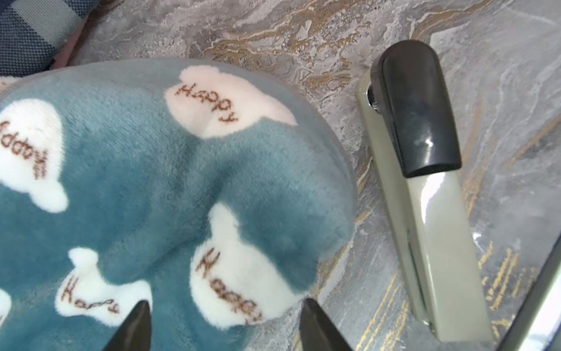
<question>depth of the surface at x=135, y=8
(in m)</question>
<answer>0.262 metres</answer>
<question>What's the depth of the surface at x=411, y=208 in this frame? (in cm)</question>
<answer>17.7 centimetres</answer>
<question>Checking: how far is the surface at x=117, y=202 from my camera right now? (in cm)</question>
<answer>13.3 centimetres</answer>
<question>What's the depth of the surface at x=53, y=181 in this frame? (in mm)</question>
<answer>124 millimetres</answer>
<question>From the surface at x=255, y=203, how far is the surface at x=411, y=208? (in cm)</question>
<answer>9.2 centimetres</answer>
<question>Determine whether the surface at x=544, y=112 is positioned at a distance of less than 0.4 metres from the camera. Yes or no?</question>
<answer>yes</answer>
